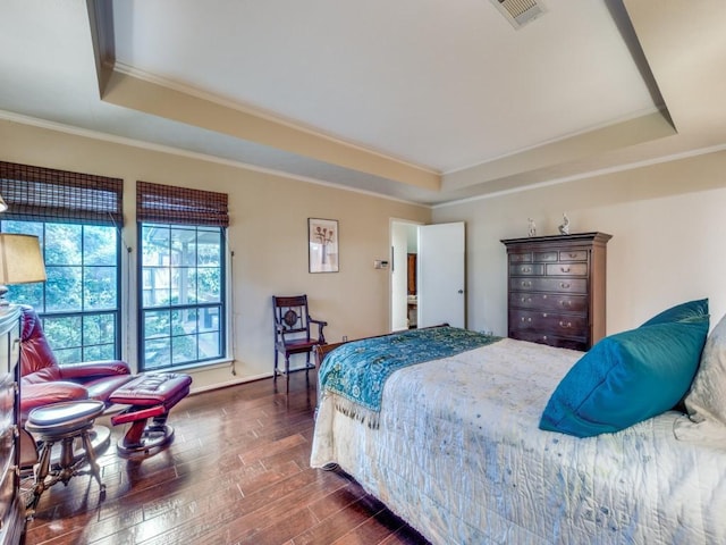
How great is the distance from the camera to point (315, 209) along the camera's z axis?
4.34 metres

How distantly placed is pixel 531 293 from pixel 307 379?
285 cm

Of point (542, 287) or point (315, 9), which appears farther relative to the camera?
point (542, 287)

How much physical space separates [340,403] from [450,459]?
2.56 ft

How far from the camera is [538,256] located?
3805mm

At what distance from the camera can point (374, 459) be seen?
68.3 inches

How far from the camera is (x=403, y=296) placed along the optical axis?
6.89m

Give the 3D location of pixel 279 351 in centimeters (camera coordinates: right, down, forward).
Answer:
(-96, 90, 370)

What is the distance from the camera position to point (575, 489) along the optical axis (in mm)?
1043

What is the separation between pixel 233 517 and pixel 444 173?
449 cm

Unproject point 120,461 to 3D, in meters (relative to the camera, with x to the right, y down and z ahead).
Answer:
(-1.64, 1.28, 2.18)

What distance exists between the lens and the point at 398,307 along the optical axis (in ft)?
22.7

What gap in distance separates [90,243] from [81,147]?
2.75 ft

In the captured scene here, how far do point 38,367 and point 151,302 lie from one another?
3.26ft

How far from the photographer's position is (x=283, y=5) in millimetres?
1780

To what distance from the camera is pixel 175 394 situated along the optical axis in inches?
93.0

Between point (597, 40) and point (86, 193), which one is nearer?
point (597, 40)

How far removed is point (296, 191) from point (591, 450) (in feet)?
12.6

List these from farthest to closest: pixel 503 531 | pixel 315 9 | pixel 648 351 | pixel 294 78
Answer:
1. pixel 294 78
2. pixel 315 9
3. pixel 503 531
4. pixel 648 351

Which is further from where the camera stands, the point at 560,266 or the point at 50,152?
the point at 560,266

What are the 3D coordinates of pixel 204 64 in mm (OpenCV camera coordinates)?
(-1122, -1476, 2289)

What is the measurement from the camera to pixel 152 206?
10.2ft

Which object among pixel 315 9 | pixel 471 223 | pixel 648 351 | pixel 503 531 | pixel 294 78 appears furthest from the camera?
pixel 471 223
